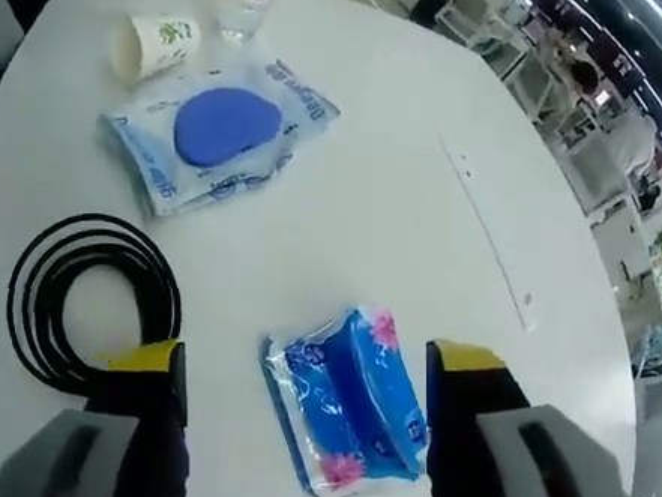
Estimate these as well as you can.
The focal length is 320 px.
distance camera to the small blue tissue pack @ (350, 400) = 202 mm
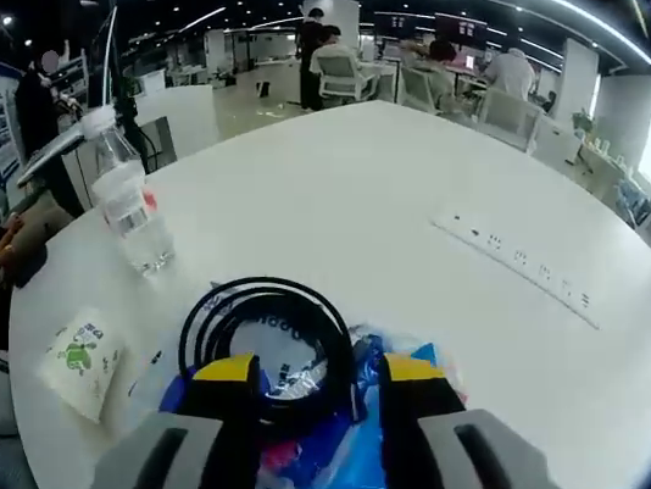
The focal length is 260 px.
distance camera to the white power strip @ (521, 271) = 243 mm
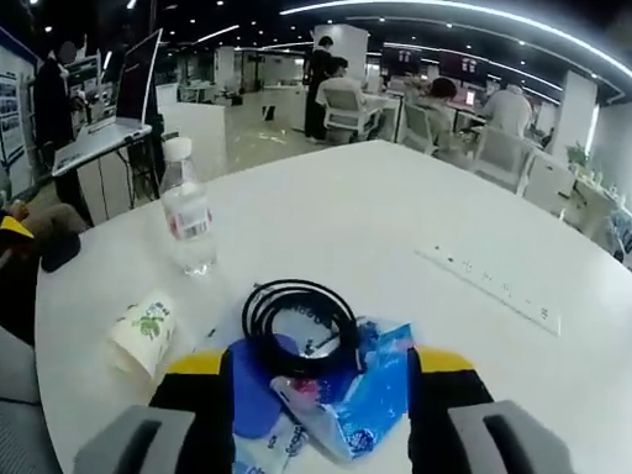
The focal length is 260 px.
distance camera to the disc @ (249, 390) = 196 mm
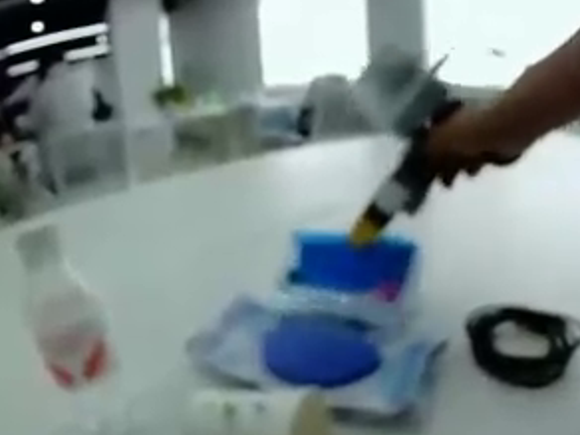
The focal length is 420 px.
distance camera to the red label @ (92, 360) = 259 mm
